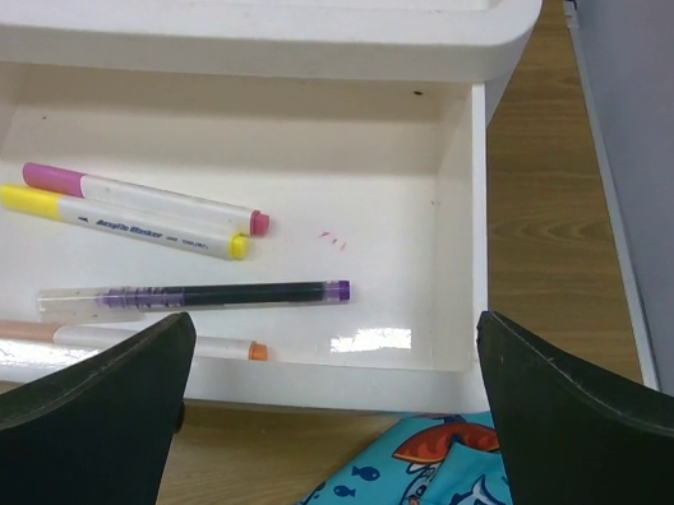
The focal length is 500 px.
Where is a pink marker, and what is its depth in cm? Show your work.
Position in the image: (245, 221)
Edge pixels: (23, 173), (268, 225)
Size in pixels = √((268 - 23)² + (225 - 173)²) = 250 px
Physical size ≈ 12.4 cm
Distance = focal length × physical size / size in pixels = 500 × 12.4 / 250 = 24.8 cm
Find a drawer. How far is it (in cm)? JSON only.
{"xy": [365, 172], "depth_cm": 26.1}
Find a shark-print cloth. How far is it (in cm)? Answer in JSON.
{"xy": [421, 497], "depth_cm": 34.2}
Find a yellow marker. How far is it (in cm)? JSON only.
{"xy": [189, 236], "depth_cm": 23.9}
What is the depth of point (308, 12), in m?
0.185
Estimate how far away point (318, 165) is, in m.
0.261
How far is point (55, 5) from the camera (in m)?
0.181
